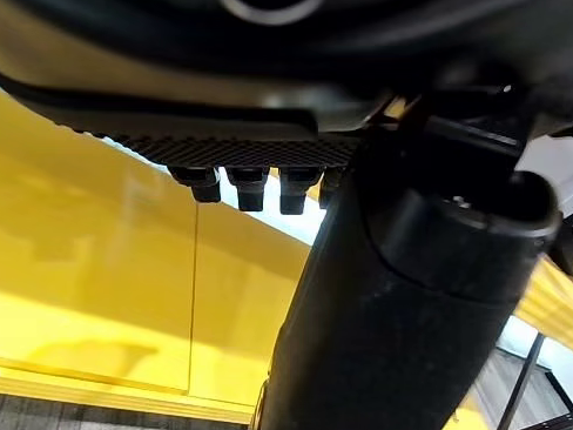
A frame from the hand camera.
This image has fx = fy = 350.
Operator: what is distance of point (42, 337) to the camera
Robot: 38.6 centimeters
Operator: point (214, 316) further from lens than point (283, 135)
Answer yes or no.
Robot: yes
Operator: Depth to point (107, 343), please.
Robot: 42.6 centimeters
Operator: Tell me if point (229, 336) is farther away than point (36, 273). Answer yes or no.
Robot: yes
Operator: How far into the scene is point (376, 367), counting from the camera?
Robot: 6.8 centimeters
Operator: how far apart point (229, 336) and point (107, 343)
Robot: 17.8 centimeters
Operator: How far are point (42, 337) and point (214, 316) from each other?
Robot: 22.6 centimeters
